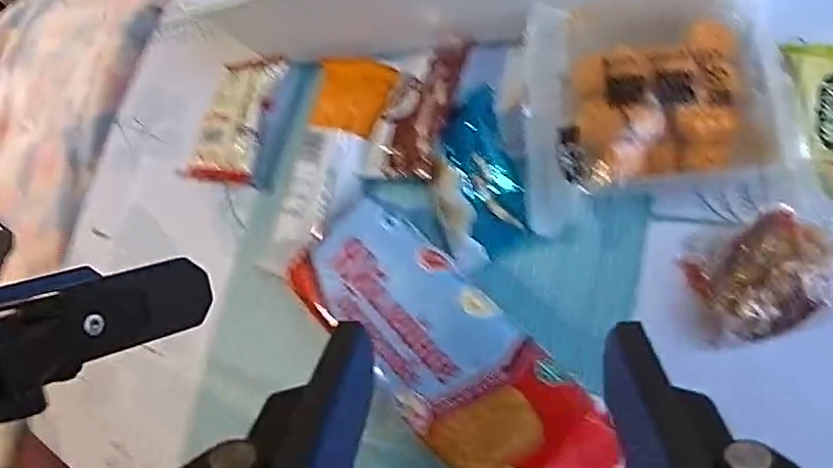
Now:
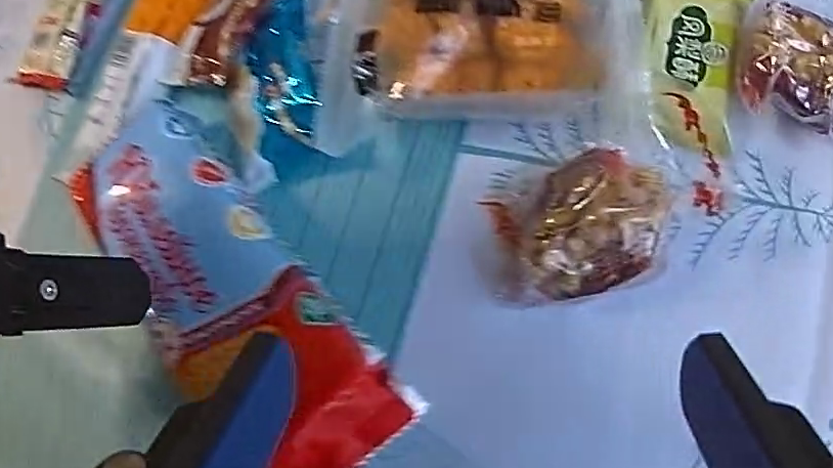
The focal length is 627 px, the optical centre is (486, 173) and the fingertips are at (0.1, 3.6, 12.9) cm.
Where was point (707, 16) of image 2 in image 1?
out of view
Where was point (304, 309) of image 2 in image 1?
[541, 373]
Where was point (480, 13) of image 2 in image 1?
[662, 102]
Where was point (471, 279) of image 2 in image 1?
[673, 329]
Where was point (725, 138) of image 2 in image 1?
out of view
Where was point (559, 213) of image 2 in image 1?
[749, 270]
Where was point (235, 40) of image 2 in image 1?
[433, 135]
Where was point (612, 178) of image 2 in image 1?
[789, 238]
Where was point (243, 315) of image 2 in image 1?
[488, 384]
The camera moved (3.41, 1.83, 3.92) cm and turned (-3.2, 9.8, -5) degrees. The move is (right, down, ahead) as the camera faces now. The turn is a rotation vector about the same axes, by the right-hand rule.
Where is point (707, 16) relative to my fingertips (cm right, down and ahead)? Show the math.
Same point in image 1: out of view, so can't triangulate
Estimated depth ≈ 22.6 cm
Right of the camera ≈ 8.5 cm
Down from the camera ≈ -6.0 cm
Offset = (right, down, depth) − fingertips = (8.5, -6.0, 22.6) − (0.1, 3.6, 12.9) = (8.4, -9.6, 9.7) cm
Between the fingers? no
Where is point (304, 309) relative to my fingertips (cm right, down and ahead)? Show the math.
Same point in image 1: (541, 373)
Lens distortion: too large to triangulate
Estimated depth ≈ 19.1 cm
Right of the camera ≈ -5.8 cm
Down from the camera ≈ 4.4 cm
Offset = (right, down, depth) − fingertips = (-5.8, 4.4, 19.1) − (0.1, 3.6, 12.9) = (-5.9, 0.8, 6.2) cm
Between the fingers? no
